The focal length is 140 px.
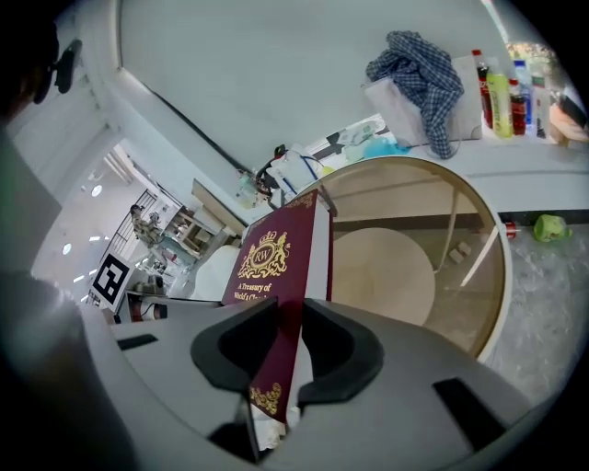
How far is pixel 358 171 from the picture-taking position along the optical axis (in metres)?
0.432

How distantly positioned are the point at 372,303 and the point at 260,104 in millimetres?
1032

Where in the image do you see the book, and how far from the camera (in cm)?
(277, 267), 12.3 cm

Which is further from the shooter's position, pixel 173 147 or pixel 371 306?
pixel 173 147

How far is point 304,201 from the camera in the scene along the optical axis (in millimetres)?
148

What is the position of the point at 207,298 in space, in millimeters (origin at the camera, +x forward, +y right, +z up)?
(758, -543, -438)

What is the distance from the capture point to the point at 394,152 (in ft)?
1.250

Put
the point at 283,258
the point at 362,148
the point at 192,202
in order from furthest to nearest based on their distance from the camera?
the point at 192,202 > the point at 362,148 > the point at 283,258

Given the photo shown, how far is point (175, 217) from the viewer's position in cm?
185.1

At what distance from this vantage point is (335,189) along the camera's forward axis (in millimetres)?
579

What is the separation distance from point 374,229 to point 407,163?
28.9 centimetres

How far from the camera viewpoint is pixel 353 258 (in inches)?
19.64

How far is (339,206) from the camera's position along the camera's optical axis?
67.2cm

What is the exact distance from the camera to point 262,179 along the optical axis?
99.7 cm

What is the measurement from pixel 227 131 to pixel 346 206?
1.013m

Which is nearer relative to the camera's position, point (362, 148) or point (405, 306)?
point (405, 306)

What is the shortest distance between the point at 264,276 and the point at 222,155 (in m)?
1.396

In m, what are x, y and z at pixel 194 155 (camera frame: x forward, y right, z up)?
(0.984, -0.855, 0.659)
